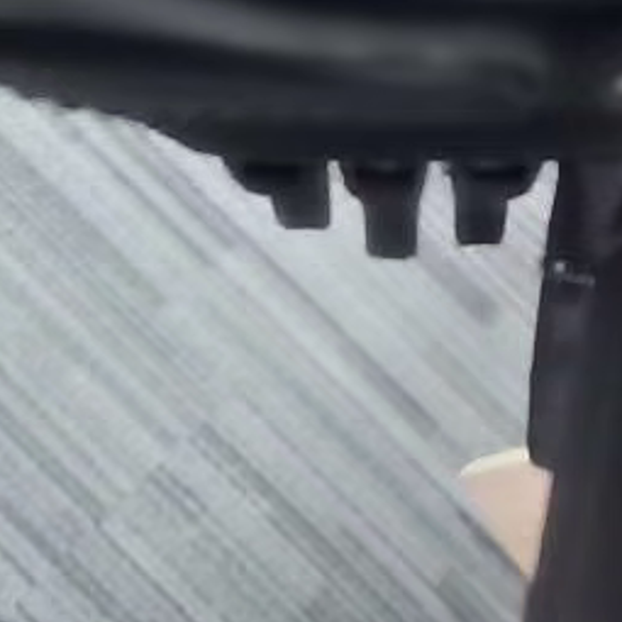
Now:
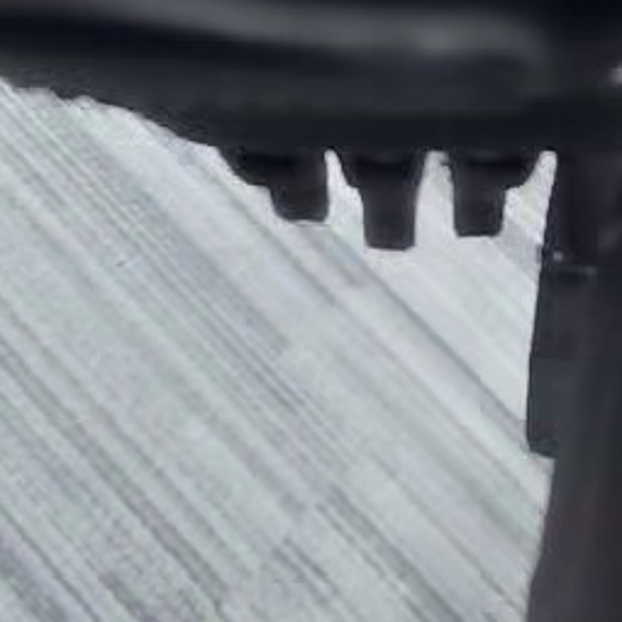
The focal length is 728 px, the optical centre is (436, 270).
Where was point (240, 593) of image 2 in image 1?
[117, 513]
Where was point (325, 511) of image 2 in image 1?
[195, 442]
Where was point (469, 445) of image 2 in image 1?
[329, 386]
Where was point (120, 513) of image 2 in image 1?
[9, 448]
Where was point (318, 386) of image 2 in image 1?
[191, 338]
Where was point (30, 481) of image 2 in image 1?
out of view
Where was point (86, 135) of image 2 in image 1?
out of view
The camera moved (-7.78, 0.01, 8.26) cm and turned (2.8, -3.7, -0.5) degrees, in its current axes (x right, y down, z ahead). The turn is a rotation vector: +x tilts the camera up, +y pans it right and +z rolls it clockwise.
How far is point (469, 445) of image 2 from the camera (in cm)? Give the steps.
In image 1: (329, 386)
Lens distortion: small
Corrected for the turn = (329, 386) rotated by (-2.8, 3.7, 0.5) degrees = (375, 421)
Disparity in x = 375 - 469 = -94 px
Pixels from centre = 375 - 436 = -61 px
Depth = (focal length · move right - pixels from centre · move ahead) / disparity = (728 · (-7.78) - (-61) · 8.26) / (-94) = (-5663.84 - (-503.86)) / (-94) = -5159.98 / (-94) = 54.9 cm
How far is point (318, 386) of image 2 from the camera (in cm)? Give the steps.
In image 1: (191, 338)
Lens distortion: small
Corrected for the turn = (191, 338) rotated by (-2.8, 3.7, 0.5) degrees = (240, 371)
Disparity in x = 240 - 318 = -78 px
Pixels from centre = 240 - 436 = -196 px
Depth = (focal length · move right - pixels from centre · move ahead) / disparity = (728 · (-7.78) - (-196) · 8.26) / (-78) = (-5663.84 - (-1618.96)) / (-78) = -4044.88 / (-78) = 51.9 cm
